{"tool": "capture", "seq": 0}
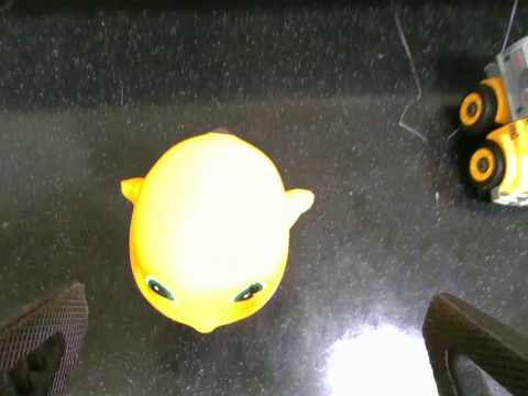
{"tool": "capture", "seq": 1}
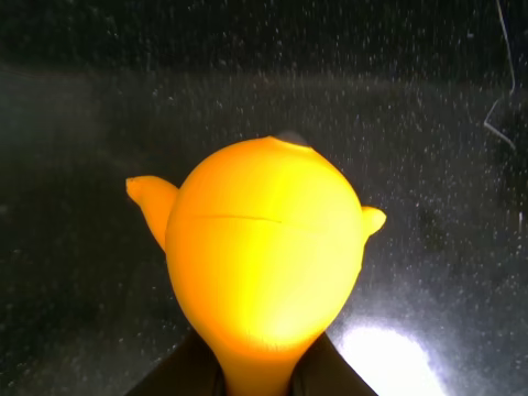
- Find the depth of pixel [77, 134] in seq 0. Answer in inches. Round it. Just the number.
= 10
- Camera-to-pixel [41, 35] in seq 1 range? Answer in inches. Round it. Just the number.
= 8
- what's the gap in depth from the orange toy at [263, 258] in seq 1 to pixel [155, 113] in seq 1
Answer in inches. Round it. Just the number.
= 6
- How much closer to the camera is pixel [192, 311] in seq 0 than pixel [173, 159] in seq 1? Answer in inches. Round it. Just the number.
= 4
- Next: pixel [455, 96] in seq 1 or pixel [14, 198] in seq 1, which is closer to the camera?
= pixel [14, 198] in seq 1
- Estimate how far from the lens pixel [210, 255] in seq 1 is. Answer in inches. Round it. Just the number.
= 3
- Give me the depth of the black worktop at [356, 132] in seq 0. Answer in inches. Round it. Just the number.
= 11
